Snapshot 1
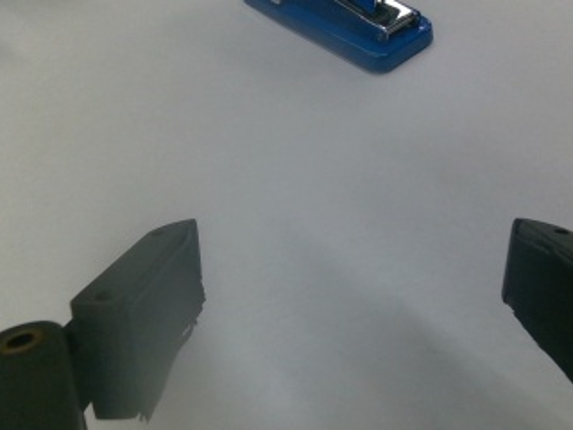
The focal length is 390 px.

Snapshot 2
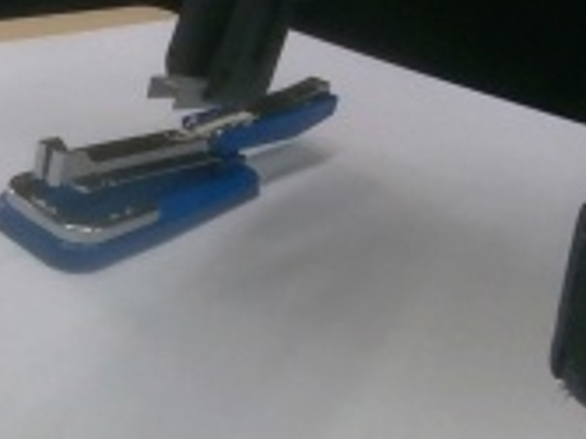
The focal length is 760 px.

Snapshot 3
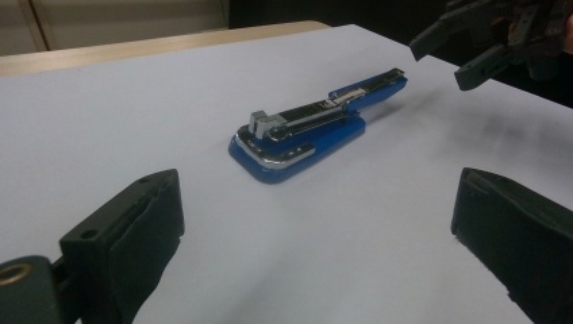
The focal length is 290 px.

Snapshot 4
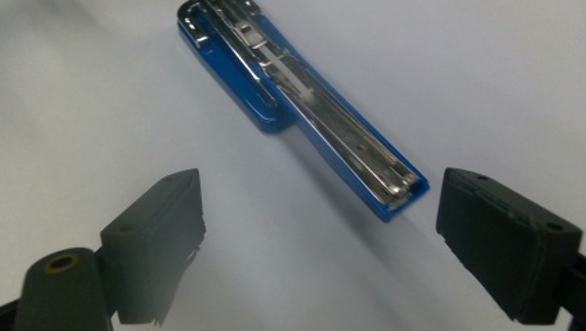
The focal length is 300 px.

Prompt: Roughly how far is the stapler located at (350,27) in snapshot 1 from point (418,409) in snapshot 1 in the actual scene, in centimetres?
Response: Approximately 19.3 centimetres.

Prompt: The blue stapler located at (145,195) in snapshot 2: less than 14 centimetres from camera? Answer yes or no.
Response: No.

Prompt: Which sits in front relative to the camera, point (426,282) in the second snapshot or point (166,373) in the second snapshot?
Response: point (166,373) in the second snapshot

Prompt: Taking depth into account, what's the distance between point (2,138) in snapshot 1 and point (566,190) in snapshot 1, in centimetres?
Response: ~28.4 centimetres

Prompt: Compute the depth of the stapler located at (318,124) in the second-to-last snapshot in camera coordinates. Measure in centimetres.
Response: I'd estimate 24.6 centimetres.

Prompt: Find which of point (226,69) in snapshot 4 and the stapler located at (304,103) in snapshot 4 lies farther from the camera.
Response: Looks like point (226,69) in snapshot 4.

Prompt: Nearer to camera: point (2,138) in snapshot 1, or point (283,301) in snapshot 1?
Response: Point (283,301) in snapshot 1 is closest.

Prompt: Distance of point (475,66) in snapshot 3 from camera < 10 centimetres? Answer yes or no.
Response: No.

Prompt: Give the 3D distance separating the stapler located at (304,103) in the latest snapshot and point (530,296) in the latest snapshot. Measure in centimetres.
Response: Looks like 11.5 centimetres.

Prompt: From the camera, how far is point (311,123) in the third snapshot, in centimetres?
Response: I'd estimate 24.3 centimetres.

